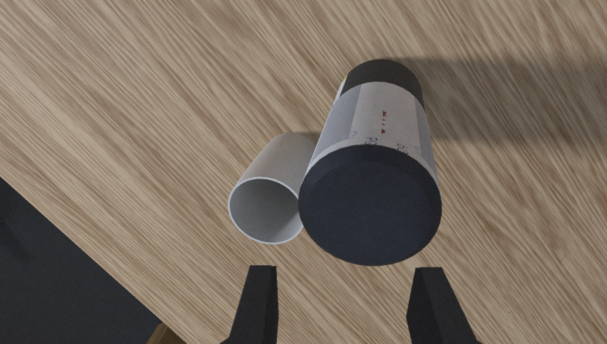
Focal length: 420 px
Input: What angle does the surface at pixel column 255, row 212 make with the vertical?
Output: 1 degree
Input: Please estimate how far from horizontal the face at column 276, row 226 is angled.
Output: 89 degrees
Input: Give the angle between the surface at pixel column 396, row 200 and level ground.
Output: 0 degrees
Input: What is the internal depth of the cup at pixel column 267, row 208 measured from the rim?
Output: 0.067 meters
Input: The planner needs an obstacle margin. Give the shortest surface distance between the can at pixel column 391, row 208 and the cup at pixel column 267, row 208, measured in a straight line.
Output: 0.025 meters
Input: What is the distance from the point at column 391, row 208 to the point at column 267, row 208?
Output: 0.140 meters
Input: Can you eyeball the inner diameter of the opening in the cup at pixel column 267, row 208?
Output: 0.043 meters
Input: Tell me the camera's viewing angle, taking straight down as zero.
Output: 30 degrees
